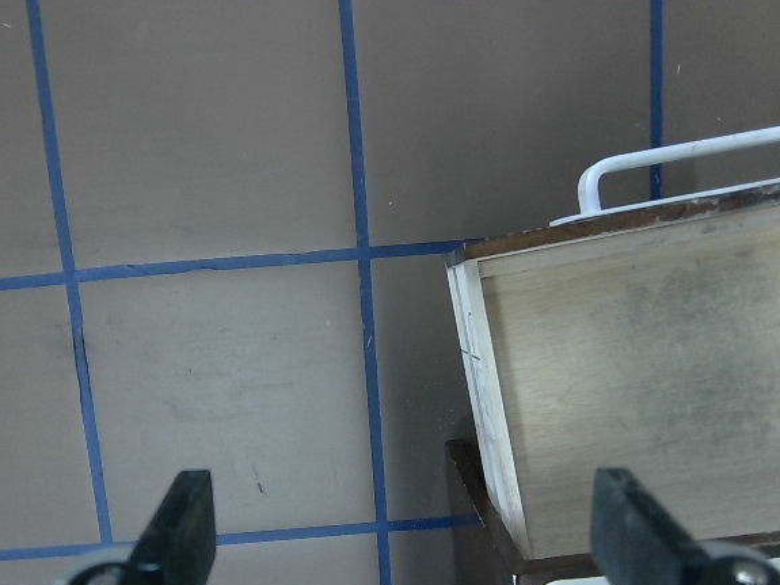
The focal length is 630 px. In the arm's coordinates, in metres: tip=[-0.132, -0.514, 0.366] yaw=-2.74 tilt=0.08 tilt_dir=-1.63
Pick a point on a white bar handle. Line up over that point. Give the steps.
White bar handle: pixel (750, 139)
Where the gripper would land: (366, 307)
Error right in the image ≈ 0.224 m
Error up in the image ≈ 0.111 m
Image right, in the arm's axes = (cos(yaw), sin(yaw)) = (cos(-2.74), sin(-2.74)) = (-0.920, -0.391)
Image up, in the arm's axes = (-sin(yaw), cos(yaw)) = (0.391, -0.920)
Move = error right × image right + error up × image up = 0.224 × (-0.920, -0.391) + 0.111 × (0.391, -0.920) = (-0.163, -0.190) m
Target = tip + move = (-0.132, -0.514) + (-0.163, -0.190) = (-0.295, -0.704) m
Distance to move = √((-0.163)² + (-0.190)²) = 0.250 m
Already lined up (within 0.02 m)? 0.250 ≥ 0.02, so no
